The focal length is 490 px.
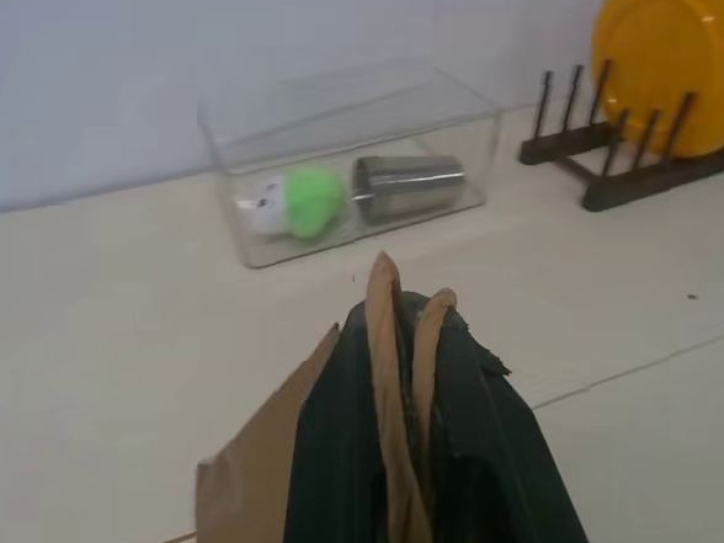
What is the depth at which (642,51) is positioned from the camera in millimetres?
448

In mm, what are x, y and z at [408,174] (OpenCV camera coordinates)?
(41, -87, 431)

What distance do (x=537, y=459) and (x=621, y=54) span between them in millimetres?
527

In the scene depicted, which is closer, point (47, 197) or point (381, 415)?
point (381, 415)

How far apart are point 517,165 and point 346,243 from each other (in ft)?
0.73

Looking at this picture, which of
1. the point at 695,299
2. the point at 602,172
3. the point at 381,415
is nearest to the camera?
the point at 381,415

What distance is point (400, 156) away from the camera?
0.41 m

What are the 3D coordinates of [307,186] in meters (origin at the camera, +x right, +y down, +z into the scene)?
(-0.045, -0.069, 0.395)

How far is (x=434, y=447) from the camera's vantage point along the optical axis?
64mm

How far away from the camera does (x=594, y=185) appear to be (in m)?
0.46

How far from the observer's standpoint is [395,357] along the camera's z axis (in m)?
0.07

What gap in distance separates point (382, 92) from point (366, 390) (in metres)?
0.54

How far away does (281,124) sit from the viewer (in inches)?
21.19

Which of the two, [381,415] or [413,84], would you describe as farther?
[413,84]

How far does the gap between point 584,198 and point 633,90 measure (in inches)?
4.83

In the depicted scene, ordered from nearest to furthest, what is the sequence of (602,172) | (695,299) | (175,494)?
(175,494) < (695,299) < (602,172)

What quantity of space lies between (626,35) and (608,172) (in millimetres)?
130

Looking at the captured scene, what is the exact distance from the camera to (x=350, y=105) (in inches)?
21.74

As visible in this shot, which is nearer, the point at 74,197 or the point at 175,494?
the point at 175,494

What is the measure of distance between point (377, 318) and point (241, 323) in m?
0.31

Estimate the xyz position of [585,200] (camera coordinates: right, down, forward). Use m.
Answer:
(0.211, -0.068, 0.460)

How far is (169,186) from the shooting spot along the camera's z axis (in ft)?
1.71

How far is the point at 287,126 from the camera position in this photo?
0.54 m
